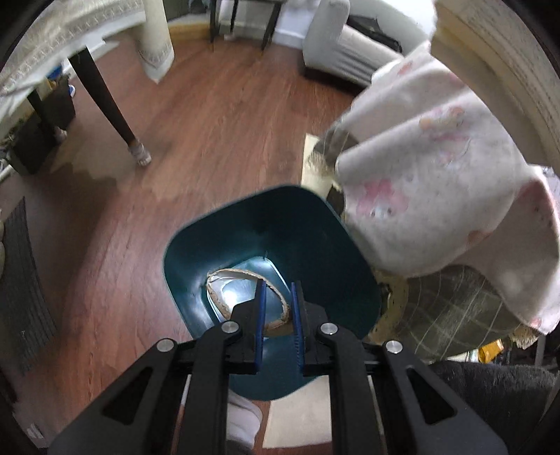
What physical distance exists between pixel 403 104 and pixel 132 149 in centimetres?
62.6

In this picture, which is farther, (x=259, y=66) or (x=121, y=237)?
(x=259, y=66)

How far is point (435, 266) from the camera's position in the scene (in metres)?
0.177

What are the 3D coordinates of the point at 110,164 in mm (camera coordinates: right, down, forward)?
(-539, -218, 509)

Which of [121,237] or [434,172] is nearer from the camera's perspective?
[434,172]

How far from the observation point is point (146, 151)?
0.515 m

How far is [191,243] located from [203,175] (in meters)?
0.371

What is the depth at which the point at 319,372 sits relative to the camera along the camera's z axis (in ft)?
0.210

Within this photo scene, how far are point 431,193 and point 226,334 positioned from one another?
19.8 cm

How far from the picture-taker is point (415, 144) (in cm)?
16.1

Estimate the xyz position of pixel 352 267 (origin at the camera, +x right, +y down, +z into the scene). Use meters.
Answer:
(0.105, 0.050, 0.287)

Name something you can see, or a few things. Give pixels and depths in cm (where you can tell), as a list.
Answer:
- torn cardboard ring (242, 277)
- pink-patterned cloth (438, 168): 15.0 cm
- dark teal trash bin (315, 238): 34.5 cm

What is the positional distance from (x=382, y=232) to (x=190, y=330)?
22.8 cm

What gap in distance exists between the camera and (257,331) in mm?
78

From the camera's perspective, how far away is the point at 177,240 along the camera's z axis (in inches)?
8.78

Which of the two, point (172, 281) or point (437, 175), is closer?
point (437, 175)

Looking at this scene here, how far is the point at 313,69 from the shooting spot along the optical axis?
1.002 meters

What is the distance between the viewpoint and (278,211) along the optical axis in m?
0.344
